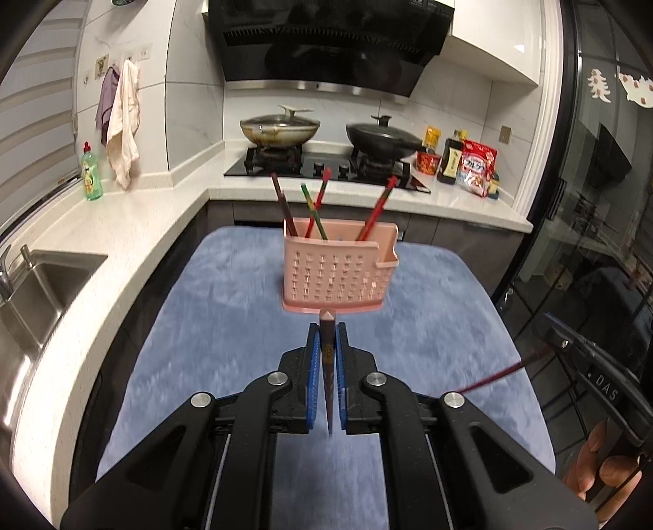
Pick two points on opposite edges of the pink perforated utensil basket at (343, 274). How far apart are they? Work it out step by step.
Physical span ≈ 17.8 cm
Edges: (284, 265), (396, 267)
Span in pixels = √((396 − 284)² + (267 − 265)²) = 112 px
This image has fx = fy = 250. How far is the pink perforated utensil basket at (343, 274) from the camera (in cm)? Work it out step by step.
Depth = focal length × physical span ÷ span in pixels = 250 × 17.8 ÷ 112 = 39.7 cm
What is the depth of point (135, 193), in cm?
64.2
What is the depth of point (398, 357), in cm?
37.1
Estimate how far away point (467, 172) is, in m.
0.99
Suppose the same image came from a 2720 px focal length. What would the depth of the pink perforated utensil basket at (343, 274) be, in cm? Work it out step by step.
Depth = focal length × physical span ÷ span in pixels = 2720 × 17.8 ÷ 112 = 432.3 cm
